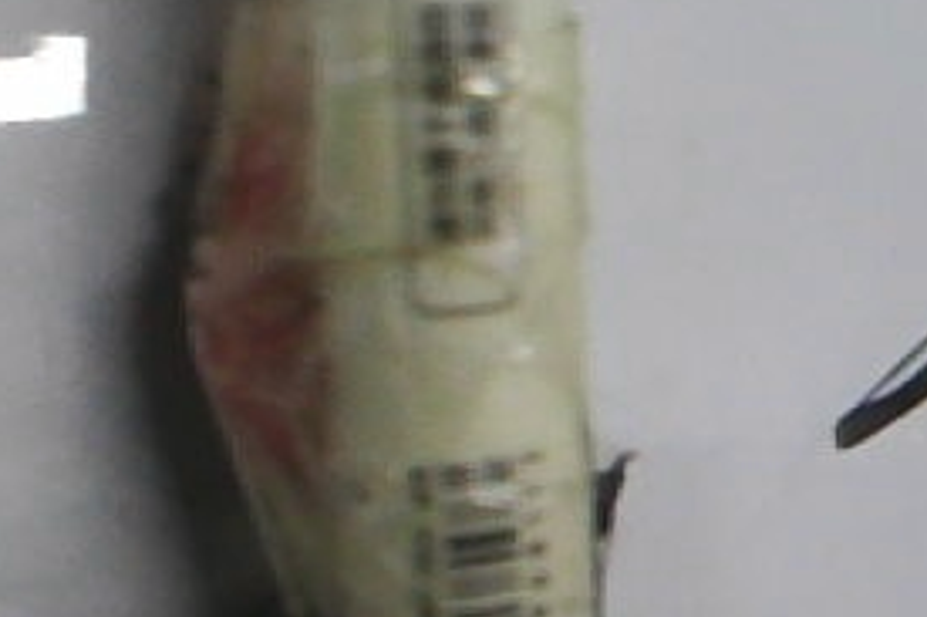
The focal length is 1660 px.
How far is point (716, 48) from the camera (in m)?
0.121
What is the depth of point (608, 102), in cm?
11.7
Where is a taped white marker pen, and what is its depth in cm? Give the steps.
Position in the image: (385, 298)
Edge pixels: (189, 309), (580, 294)
Size in the image = √((580 − 189)² + (309 − 294)²) = 391 px
True size ≈ 2.1 cm
Depth = focal length × true size / size in the image = 1660 × 2.1 / 391 = 8.9 cm
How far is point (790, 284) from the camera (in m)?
0.133
